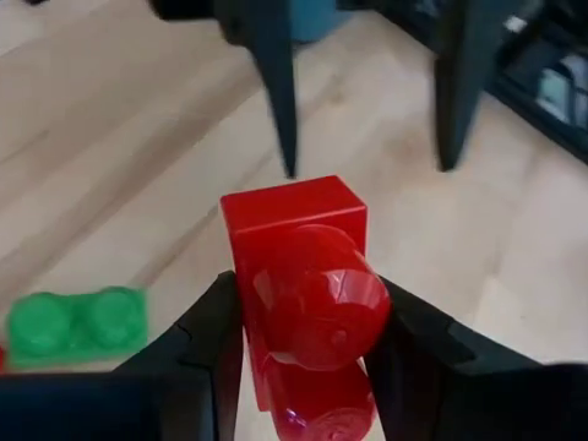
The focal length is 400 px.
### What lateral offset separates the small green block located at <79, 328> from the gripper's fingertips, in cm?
left 9.4 centimetres

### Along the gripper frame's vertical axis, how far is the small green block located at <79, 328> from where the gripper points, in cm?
down 5.4 centimetres

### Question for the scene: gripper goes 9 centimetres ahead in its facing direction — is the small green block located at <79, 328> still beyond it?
no

